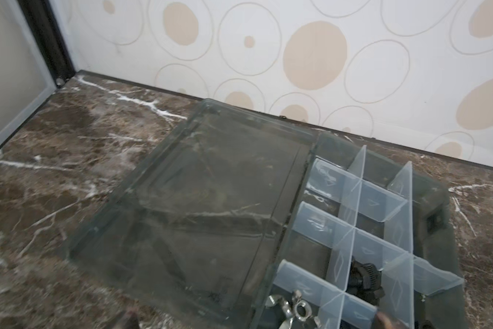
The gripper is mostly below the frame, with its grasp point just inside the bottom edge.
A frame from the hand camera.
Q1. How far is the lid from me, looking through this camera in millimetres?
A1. about 290 millimetres

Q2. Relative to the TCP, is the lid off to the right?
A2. no

